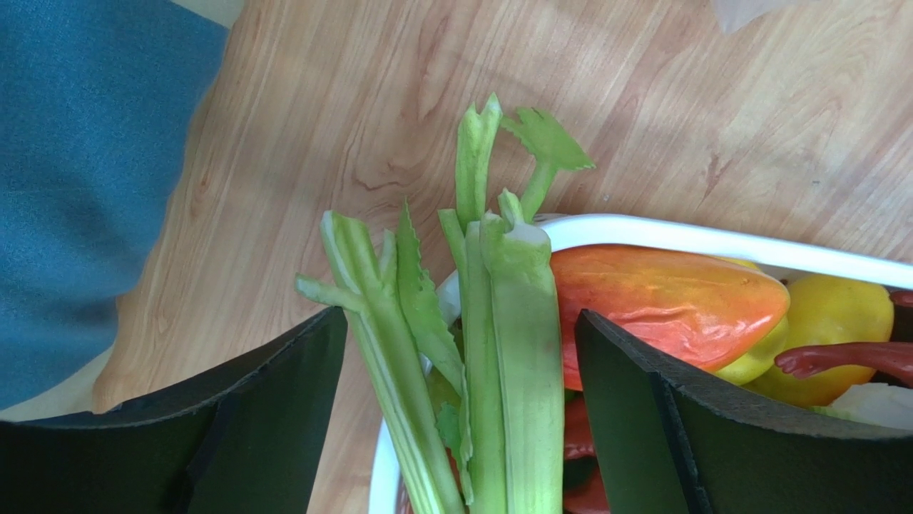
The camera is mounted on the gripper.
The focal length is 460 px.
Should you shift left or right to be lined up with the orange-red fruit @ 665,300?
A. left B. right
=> B. right
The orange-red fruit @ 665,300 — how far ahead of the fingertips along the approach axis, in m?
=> 0.009 metres.
